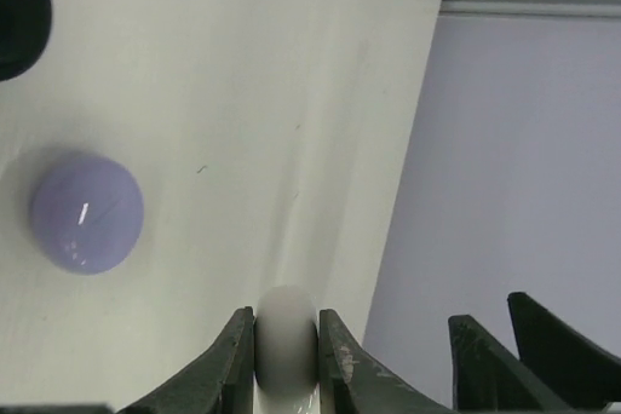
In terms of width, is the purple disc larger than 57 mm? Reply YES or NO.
NO.
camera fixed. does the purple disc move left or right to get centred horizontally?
Right.
